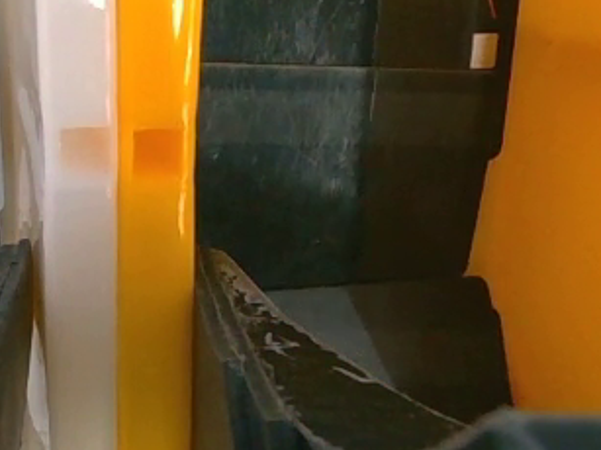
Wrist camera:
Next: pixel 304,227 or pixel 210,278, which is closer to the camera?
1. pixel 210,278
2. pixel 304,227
1.
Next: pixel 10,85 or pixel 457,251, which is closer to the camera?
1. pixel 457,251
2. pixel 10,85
2.
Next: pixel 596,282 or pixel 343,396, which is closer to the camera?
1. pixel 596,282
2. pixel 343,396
2.
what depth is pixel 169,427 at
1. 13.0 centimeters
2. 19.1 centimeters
1.
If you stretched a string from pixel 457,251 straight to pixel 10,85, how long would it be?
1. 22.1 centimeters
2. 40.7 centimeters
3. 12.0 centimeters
3.
